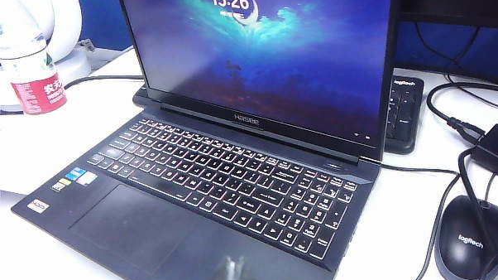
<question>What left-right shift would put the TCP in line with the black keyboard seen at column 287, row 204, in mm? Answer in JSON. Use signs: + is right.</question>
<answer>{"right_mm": 23}</answer>
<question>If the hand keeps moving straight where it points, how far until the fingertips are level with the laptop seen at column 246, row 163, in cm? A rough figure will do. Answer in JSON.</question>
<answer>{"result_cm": 30}</answer>
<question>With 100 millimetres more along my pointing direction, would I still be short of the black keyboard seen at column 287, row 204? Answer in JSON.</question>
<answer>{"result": true}</answer>
